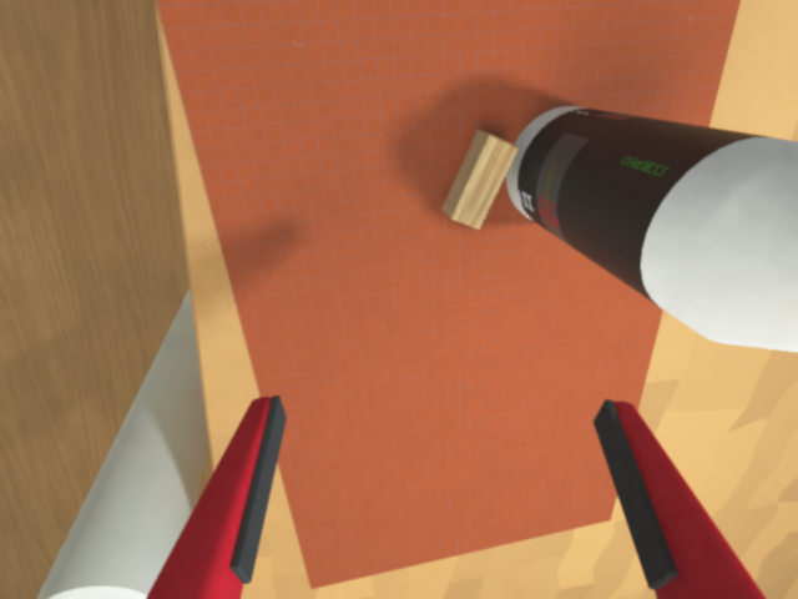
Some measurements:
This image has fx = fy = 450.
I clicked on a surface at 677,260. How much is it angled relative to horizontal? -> 90 degrees
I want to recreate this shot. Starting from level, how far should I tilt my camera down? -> 60 degrees
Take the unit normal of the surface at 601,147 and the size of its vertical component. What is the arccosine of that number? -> 90 degrees
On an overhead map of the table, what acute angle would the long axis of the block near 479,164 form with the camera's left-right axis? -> 67 degrees
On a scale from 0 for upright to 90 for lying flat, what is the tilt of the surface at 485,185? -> 90 degrees
